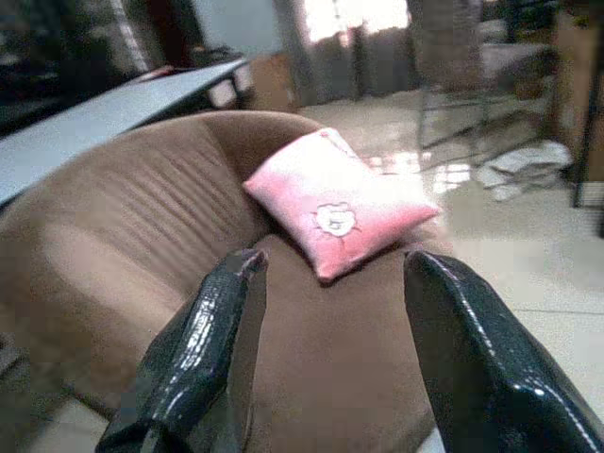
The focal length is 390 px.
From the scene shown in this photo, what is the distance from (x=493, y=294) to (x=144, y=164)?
0.817 meters

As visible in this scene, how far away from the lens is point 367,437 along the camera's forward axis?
50.8 cm

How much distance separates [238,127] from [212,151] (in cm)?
9.0

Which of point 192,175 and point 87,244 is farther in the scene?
point 192,175

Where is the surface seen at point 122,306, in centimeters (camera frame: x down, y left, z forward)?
(10.3, 23.6, 49.5)

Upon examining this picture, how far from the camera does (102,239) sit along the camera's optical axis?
0.627 meters

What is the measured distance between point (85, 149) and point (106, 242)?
277 mm

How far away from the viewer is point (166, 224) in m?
0.755

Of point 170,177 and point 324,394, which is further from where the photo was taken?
point 170,177

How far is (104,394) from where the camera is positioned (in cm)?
42.3

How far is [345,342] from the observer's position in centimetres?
61.1

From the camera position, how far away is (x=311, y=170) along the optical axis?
2.658 feet

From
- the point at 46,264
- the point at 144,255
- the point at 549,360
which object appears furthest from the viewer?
the point at 144,255

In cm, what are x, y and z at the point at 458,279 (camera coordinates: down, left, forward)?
(1.1, -3.1, 7.8)

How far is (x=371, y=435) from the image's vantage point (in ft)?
1.668

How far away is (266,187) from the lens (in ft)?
2.832

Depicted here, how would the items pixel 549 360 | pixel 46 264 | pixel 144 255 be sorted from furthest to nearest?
pixel 144 255, pixel 46 264, pixel 549 360

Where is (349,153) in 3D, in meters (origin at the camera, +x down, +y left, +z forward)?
(-0.159, -0.097, 0.849)

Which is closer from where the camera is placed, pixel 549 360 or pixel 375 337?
pixel 549 360

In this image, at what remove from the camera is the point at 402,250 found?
0.754 metres

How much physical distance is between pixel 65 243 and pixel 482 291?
2.057ft

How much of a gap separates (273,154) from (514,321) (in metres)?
0.908

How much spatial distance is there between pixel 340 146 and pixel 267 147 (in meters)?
0.191
